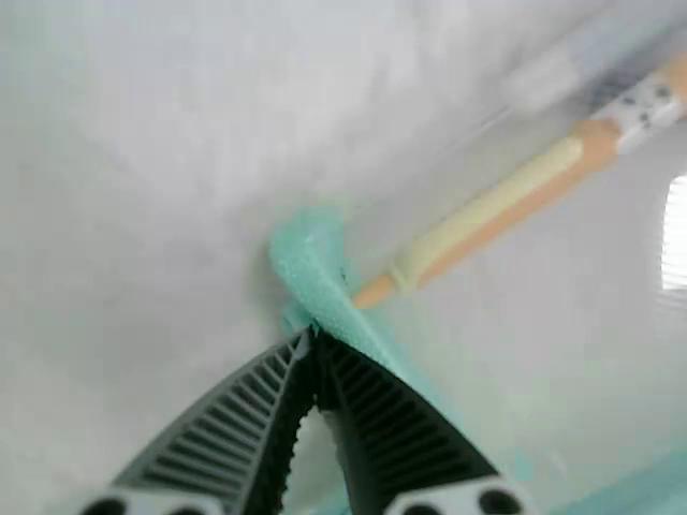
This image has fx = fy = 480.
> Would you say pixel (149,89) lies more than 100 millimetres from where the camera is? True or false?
true
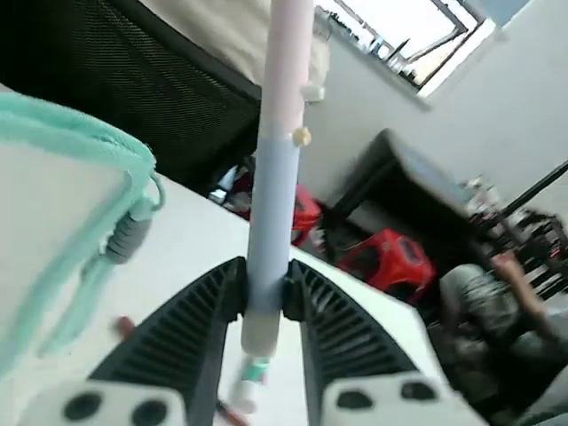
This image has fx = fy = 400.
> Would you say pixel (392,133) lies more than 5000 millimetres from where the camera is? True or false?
false
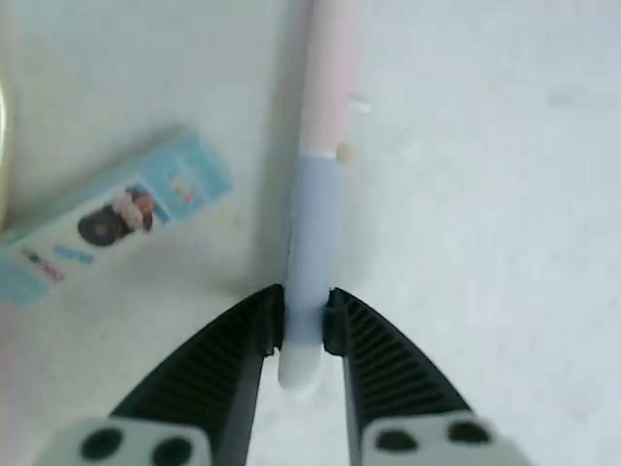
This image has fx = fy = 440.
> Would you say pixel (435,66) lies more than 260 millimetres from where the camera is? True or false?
false
